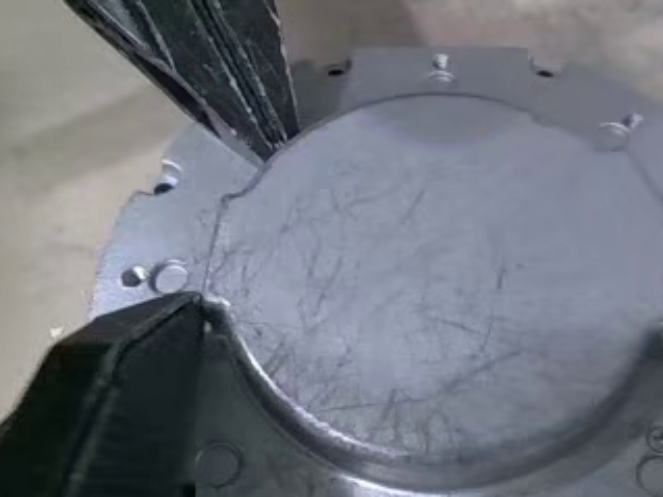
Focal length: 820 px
Prompt: Which is the more faraway one, pixel (x=614, y=15) or pixel (x=589, y=381)? Answer in a sentence.
Response: In this photo, of pixel (x=614, y=15) and pixel (x=589, y=381), the more distant one is pixel (x=614, y=15).

Prompt: What's the depth of pixel (x=348, y=367) in this frame? Answer in a sentence.
Response: The camera's distance to pixel (x=348, y=367) comes out to 0.093 m.

Prompt: Is the gap between the camera and pixel (x=364, y=111) smaller than 0.05 m? True or false?
Response: False.

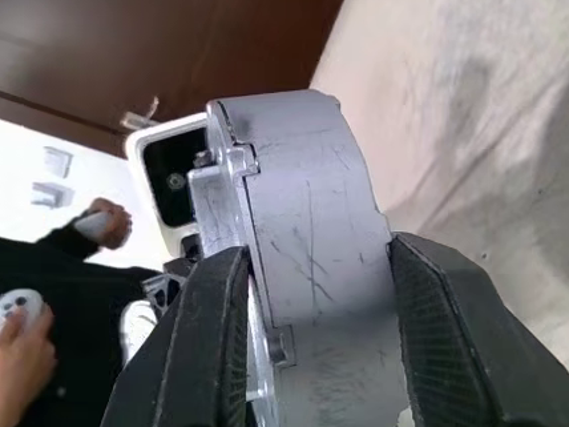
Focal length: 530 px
Prompt: Which is the more faraway one, pixel (x=439, y=382) or pixel (x=165, y=128)? Answer in a sentence.
Response: In this photo, of pixel (x=439, y=382) and pixel (x=165, y=128), the more distant one is pixel (x=165, y=128).

Prompt: What's the depth of pixel (x=513, y=369) in this frame? Answer in a sentence.
Response: The camera's distance to pixel (x=513, y=369) comes out to 0.065 m.

Prompt: Is the gap between the camera and pixel (x=521, y=32) smaller than 0.7 m? True or false?
Response: True.

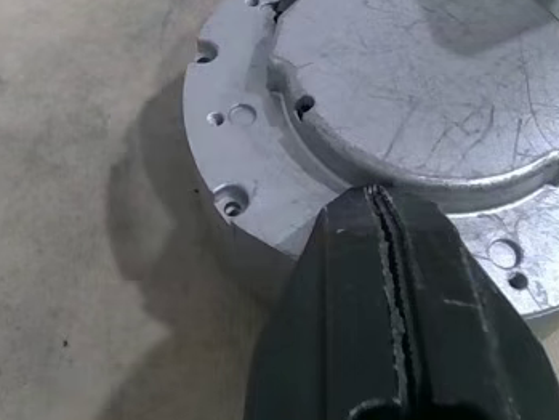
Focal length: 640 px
Prompt: Which is the more faraway one, pixel (x=341, y=48) or pixel (x=170, y=249)? Answer in a sentence.
Response: In this photo, of pixel (x=341, y=48) and pixel (x=170, y=249), the more distant one is pixel (x=170, y=249).

Prompt: What's the depth of pixel (x=56, y=393) in this frame? Answer in a sentence.
Response: The camera's distance to pixel (x=56, y=393) comes out to 0.123 m.

Prompt: Is the gap between the camera and pixel (x=524, y=247) smaller than 0.21 m? True or false?
Response: True.

